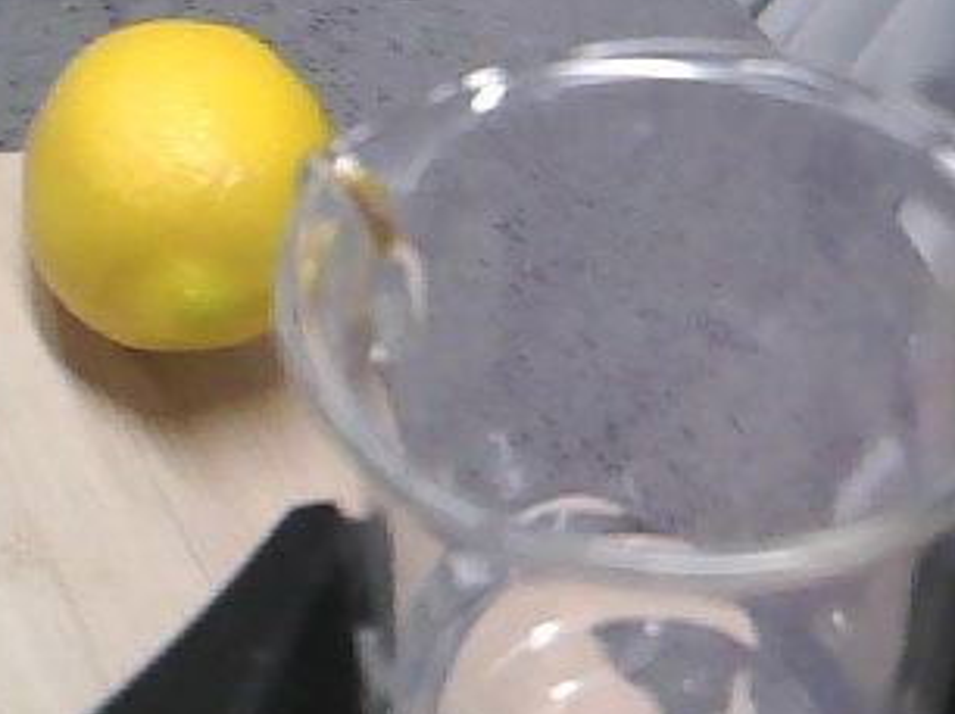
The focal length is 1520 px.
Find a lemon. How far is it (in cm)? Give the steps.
Location: (176, 126)
Edge pixels: (114, 338), (213, 26)
Span in pixels = √((213 - 114)² + (338 - 26)²) = 327 px
Physical span ≈ 7.1 cm
Distance = focal length · physical span / span in pixels = 1520 · 7.1 / 327 = 33.0 cm
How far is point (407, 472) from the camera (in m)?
0.084
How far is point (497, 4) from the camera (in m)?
0.562
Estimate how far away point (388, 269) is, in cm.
10.2
